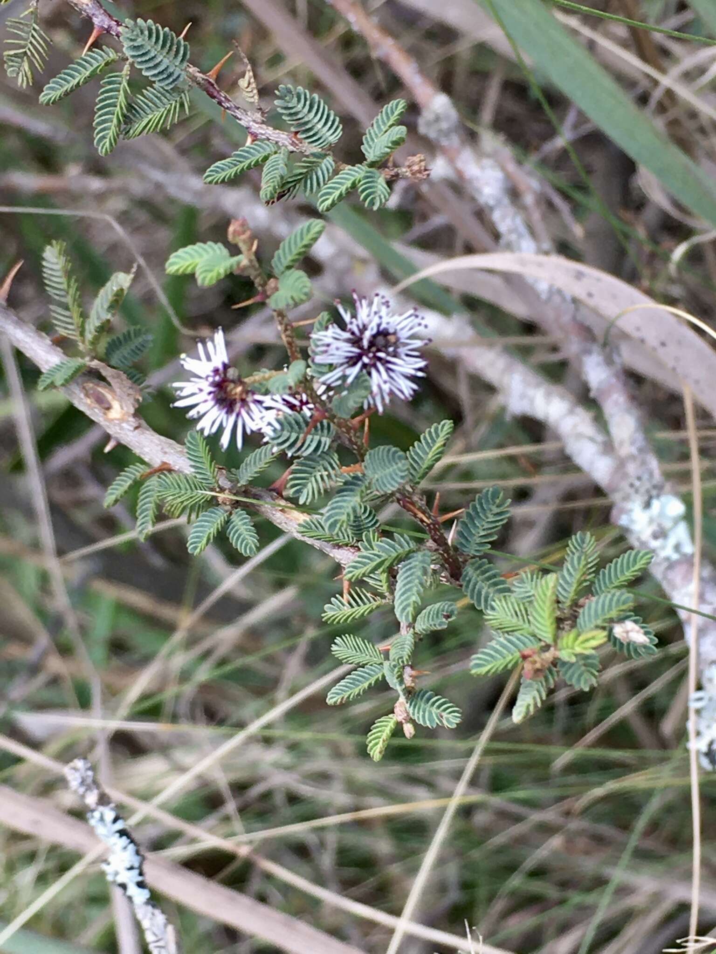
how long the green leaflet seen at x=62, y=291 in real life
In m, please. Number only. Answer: 0.017
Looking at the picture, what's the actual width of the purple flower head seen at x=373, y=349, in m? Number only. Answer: 0.018
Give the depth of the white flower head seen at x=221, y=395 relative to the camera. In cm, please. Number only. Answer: 19.3
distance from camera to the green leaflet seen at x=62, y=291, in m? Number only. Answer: 0.229
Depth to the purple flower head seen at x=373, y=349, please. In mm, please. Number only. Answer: 197
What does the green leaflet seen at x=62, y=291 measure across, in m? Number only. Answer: 0.005
